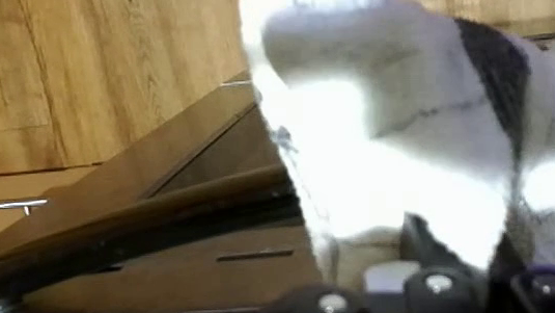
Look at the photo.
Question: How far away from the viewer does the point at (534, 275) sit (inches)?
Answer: 5.1 inches or so.

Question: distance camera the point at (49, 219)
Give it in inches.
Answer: The depth is 18.4 inches.

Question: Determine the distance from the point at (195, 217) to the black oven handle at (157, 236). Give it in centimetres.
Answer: My estimate is 2.0 centimetres.

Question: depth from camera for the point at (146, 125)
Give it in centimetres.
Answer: Close to 124.8 centimetres.

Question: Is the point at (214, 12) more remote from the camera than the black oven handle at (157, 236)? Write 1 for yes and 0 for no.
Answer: 1

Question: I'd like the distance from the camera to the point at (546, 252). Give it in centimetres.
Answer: Its depth is about 15.8 centimetres.

